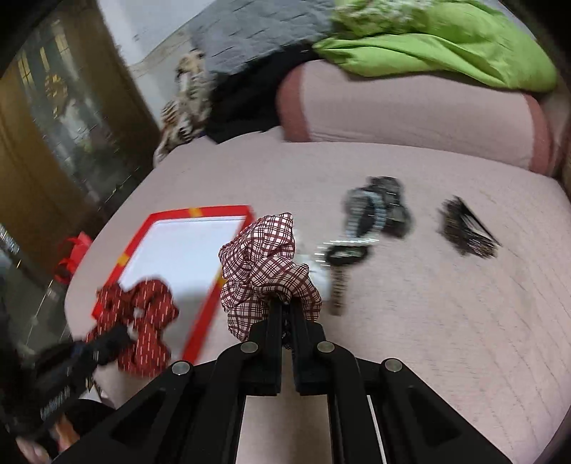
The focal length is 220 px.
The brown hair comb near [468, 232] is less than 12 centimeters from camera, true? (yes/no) no
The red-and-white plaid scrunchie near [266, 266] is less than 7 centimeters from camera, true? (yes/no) no
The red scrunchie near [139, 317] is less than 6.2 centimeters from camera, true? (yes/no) no
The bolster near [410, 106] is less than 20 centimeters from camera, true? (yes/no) no
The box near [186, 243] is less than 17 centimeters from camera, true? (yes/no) no
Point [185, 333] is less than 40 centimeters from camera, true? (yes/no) yes
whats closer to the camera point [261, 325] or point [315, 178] point [261, 325]
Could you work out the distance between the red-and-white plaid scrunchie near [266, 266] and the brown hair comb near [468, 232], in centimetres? 25.2
